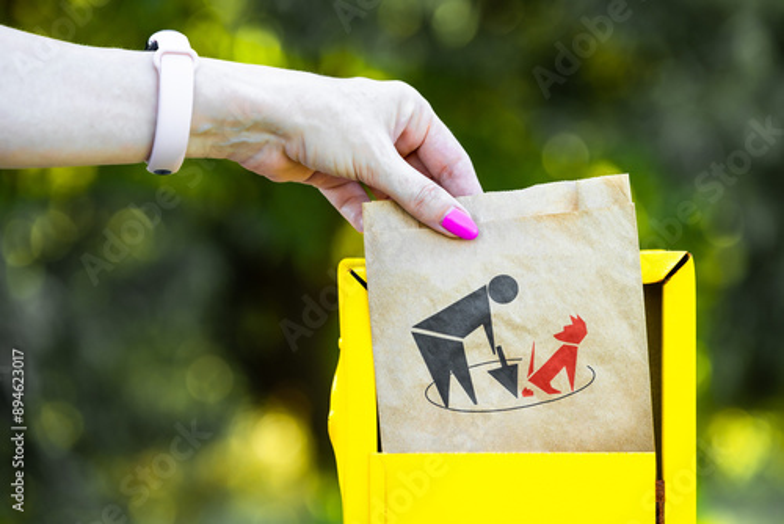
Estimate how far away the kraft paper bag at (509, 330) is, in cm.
131.0
